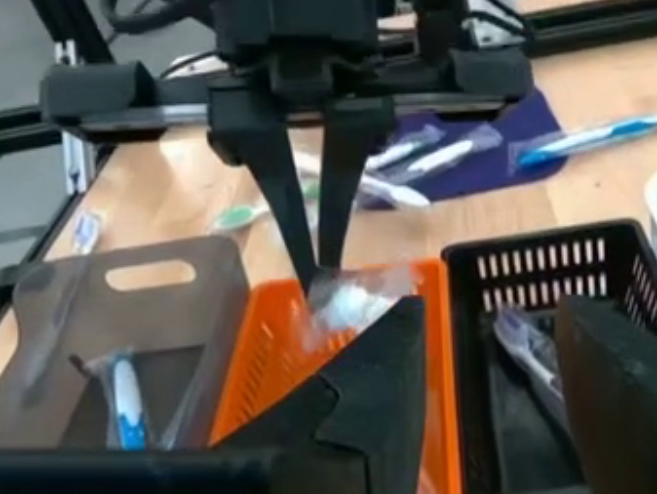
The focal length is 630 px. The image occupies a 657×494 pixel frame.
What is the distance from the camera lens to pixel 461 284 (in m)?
0.358

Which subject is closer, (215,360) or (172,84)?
(172,84)

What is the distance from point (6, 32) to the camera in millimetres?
3876

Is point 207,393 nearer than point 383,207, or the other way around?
point 207,393

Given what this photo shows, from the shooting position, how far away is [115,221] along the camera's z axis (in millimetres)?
586

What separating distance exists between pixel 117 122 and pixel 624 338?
0.210 m

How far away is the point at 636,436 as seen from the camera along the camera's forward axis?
0.229 ft

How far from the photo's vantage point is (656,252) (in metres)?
0.303

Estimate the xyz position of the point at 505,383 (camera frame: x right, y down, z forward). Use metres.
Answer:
(0.098, 0.075, 0.341)

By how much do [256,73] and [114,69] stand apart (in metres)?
0.050

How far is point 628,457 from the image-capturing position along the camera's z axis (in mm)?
72

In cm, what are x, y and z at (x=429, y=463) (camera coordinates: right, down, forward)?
(4.3, 9.0, 26.3)

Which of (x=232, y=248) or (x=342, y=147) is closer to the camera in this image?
(x=342, y=147)

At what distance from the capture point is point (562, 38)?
0.596 m

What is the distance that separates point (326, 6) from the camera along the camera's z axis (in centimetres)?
19.7

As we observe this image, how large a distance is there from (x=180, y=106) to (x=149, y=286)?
0.182 metres

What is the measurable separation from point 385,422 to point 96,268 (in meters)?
0.372

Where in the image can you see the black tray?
(544, 307)
